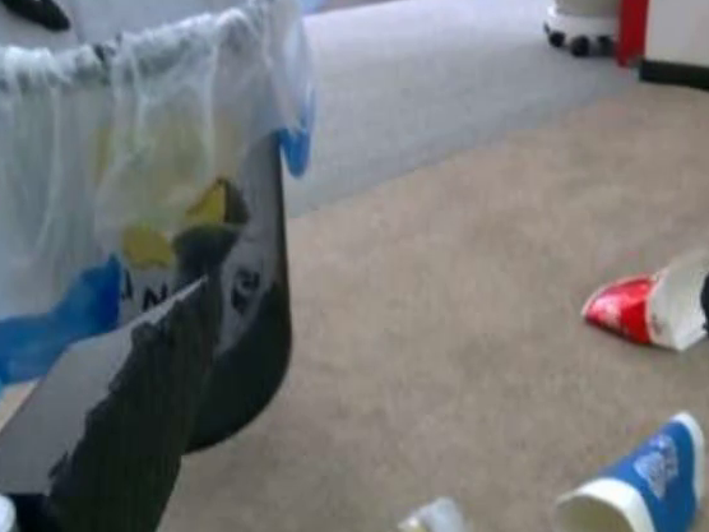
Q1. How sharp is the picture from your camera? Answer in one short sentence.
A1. The picture is rather soft and blurry.

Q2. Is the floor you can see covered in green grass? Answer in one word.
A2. No

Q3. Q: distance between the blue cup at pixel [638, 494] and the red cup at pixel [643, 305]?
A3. 27.8 centimetres

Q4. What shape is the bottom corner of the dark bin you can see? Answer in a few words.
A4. Rounded

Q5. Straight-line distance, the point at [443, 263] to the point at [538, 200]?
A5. 24.6 centimetres

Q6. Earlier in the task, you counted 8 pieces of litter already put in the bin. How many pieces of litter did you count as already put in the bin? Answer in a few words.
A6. 8 pieces

